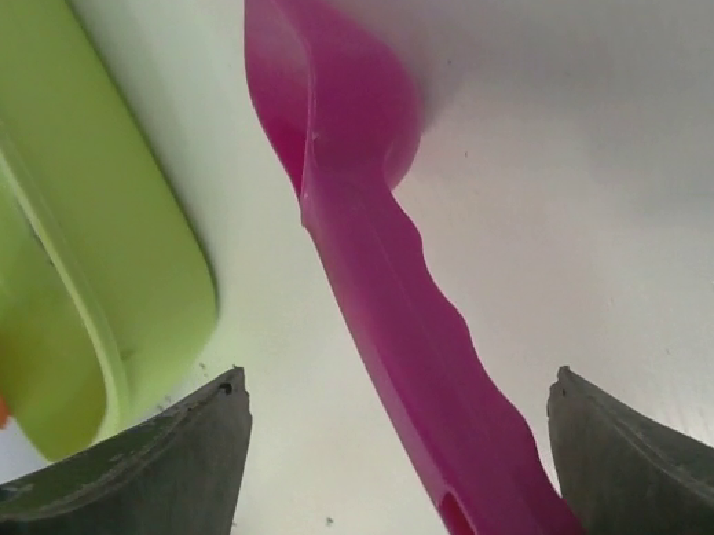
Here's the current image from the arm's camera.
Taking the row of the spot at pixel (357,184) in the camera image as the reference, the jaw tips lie below it.
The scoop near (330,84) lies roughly 0.087 m from the fingertips.
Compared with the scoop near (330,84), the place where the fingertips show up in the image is lower.
